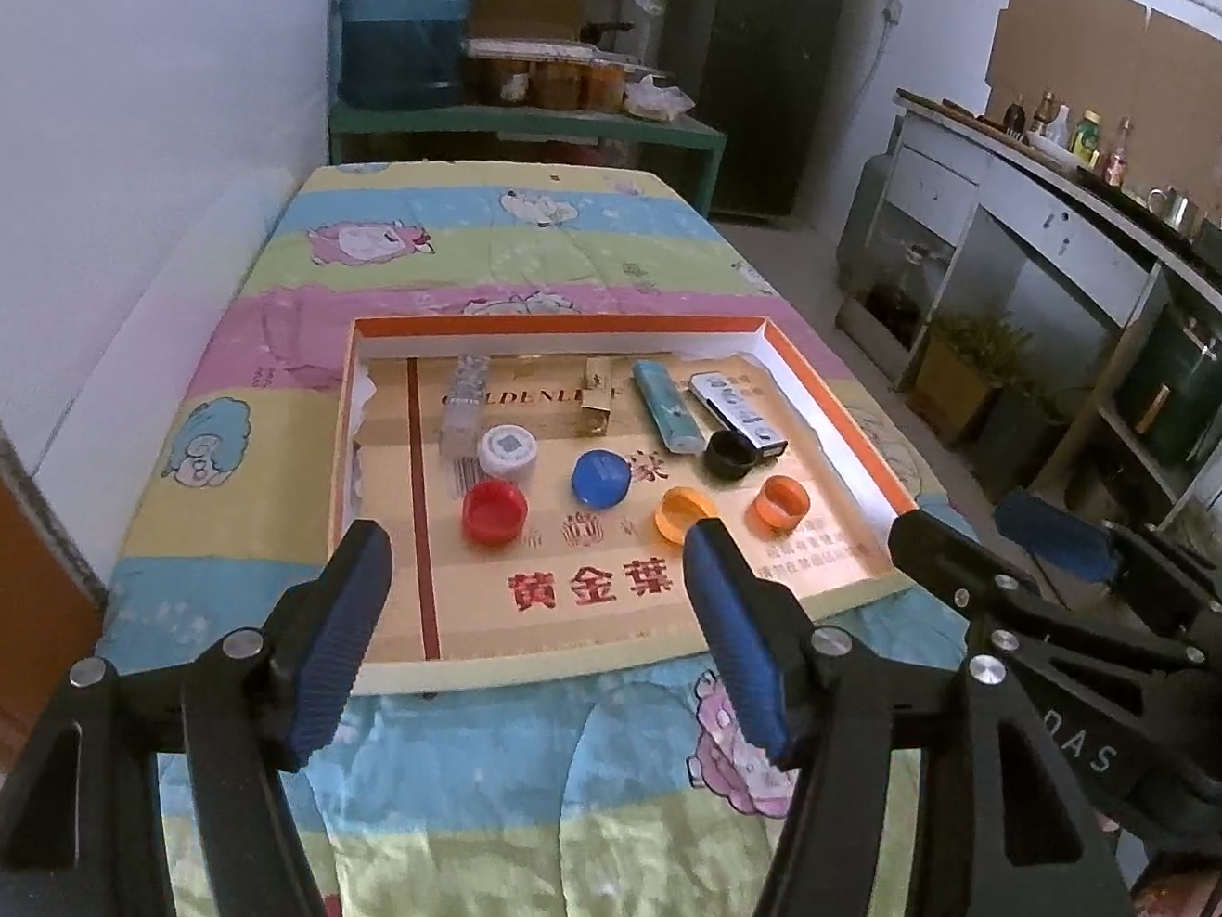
Say how far the white cap at column 507, row 451 is from the orange-rimmed cardboard tray at column 843, row 424.
[a] 459 millimetres
[b] 212 millimetres
[b] 212 millimetres
I want to know how far the striped cartoon quilt at column 492, row 251 is from the blue cap at column 599, row 477.
[a] 1845 millimetres
[b] 547 millimetres
[c] 1005 millimetres
[d] 298 millimetres
[d] 298 millimetres
how far between the red cap at column 495, row 511 and the black cap at column 730, row 454
[a] 144 millimetres
[b] 543 millimetres
[c] 74 millimetres
[d] 279 millimetres
[a] 144 millimetres
Who's closer to the camera, the orange-rimmed cardboard tray at column 843, row 424 or the blue cap at column 599, row 477?
[a] the orange-rimmed cardboard tray
[b] the blue cap
[b] the blue cap
